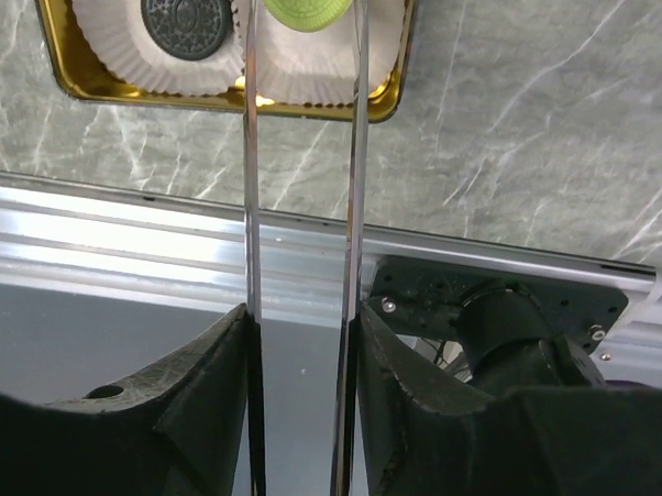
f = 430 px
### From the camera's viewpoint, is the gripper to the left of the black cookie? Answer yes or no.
No.

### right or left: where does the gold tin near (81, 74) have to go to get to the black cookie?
Right.

